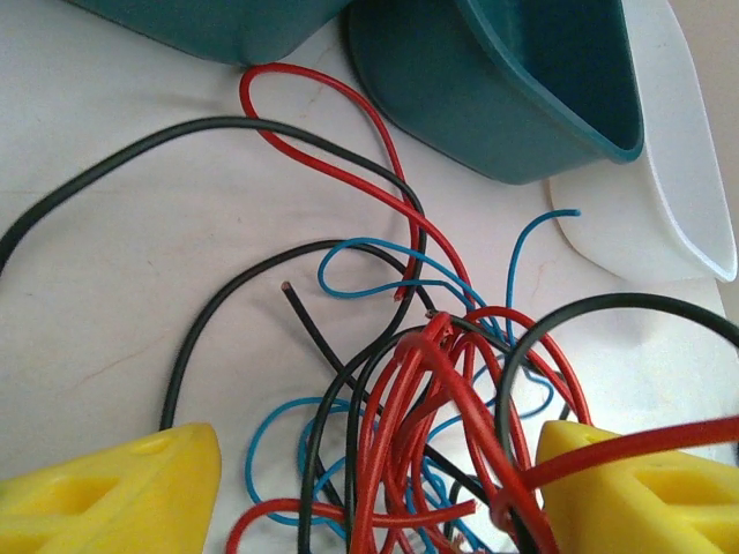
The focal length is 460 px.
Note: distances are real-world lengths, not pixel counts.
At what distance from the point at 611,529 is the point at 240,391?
0.100 meters

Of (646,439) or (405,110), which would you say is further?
(405,110)

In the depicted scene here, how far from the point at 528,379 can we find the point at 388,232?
0.364 feet

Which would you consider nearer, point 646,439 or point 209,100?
point 646,439

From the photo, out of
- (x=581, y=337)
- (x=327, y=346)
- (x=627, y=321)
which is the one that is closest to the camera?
(x=327, y=346)

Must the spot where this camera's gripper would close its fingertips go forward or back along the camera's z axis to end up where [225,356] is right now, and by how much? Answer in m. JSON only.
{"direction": "forward", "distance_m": 0.039}

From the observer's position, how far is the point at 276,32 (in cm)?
13.4

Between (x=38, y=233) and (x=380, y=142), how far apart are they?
5.18 inches

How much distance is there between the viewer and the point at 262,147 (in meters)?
0.157

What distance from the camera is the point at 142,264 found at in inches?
4.85

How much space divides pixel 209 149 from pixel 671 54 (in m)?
0.421

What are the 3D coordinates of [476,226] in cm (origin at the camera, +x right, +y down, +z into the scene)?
(5.4, -2.5, 23.2)

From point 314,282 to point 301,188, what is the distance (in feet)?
0.113

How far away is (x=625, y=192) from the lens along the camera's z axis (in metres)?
0.246

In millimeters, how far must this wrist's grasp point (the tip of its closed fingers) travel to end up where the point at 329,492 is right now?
62

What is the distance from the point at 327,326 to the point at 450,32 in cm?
10.8

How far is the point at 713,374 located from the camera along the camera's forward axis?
0.445m

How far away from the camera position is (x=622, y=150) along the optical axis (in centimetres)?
20.7

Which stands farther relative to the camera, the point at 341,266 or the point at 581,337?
the point at 581,337

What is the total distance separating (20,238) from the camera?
0.104 meters

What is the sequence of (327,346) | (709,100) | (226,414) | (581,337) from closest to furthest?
(226,414), (327,346), (581,337), (709,100)

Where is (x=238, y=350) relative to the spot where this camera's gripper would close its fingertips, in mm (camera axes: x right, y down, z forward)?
(-41, -13, 42)

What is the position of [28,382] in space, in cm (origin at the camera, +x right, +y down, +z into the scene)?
(-7.7, 2.4, 10.2)

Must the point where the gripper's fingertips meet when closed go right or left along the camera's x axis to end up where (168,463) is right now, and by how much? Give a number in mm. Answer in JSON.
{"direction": "left", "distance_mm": 35}

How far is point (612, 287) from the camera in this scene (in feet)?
1.076

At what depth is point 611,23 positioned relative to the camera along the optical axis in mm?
258

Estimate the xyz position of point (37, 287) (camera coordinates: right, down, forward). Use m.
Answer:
(-0.079, 0.003, 0.107)
